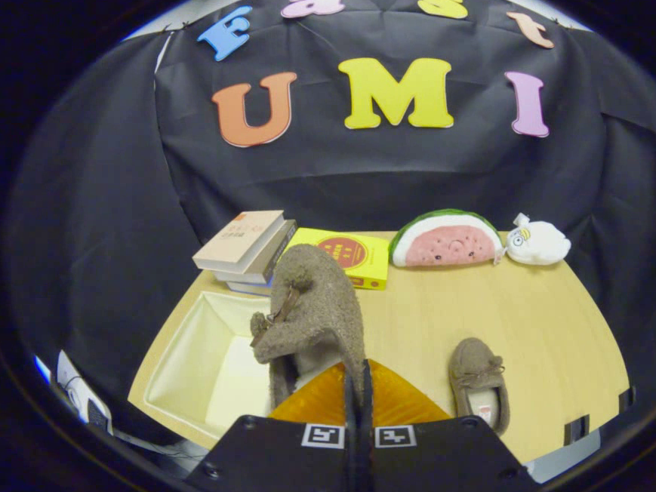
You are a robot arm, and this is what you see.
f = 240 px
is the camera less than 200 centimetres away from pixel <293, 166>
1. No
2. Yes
2
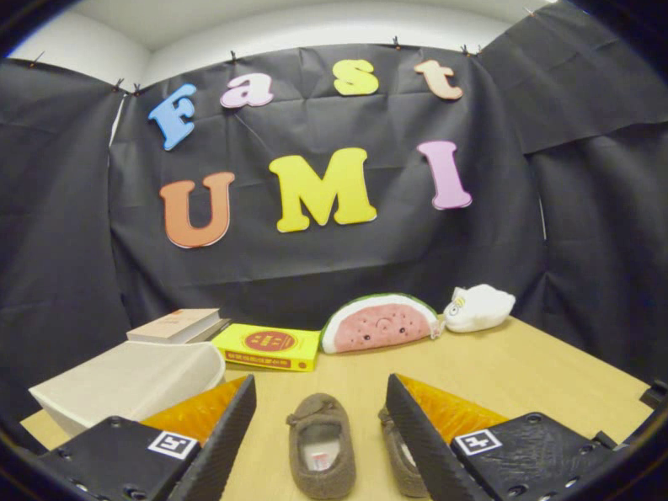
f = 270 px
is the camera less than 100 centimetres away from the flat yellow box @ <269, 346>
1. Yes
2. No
1
